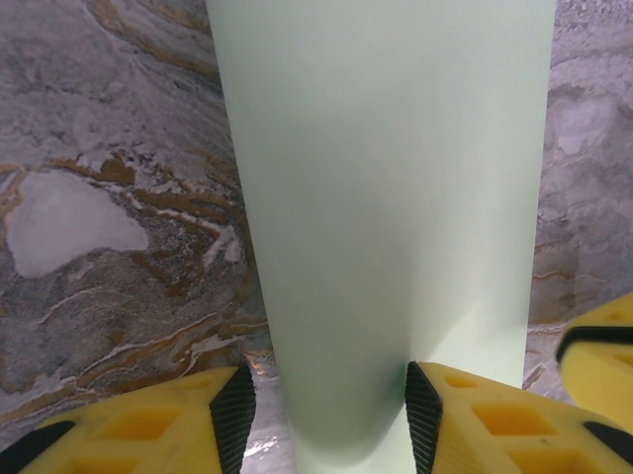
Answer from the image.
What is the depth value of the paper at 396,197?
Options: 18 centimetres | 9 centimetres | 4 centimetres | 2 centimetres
9 centimetres

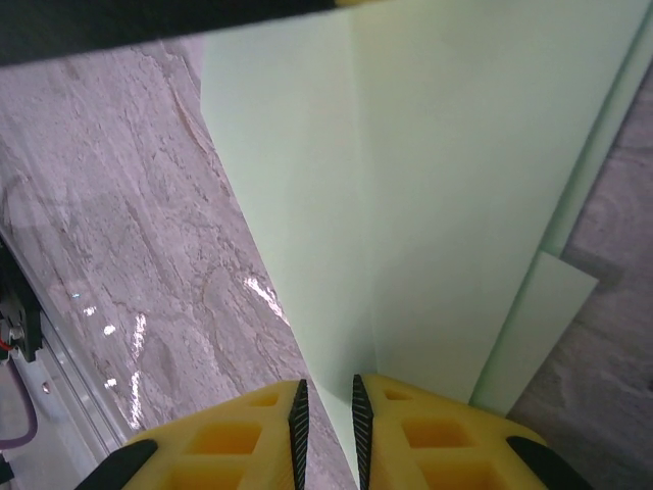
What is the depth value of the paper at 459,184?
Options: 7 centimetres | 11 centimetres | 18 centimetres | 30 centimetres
7 centimetres

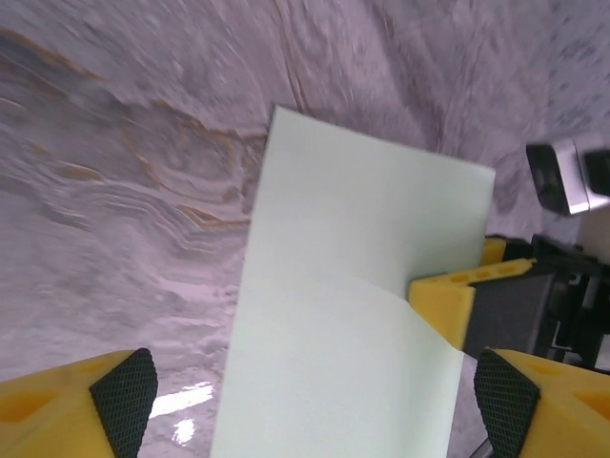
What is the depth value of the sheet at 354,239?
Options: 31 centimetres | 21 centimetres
21 centimetres

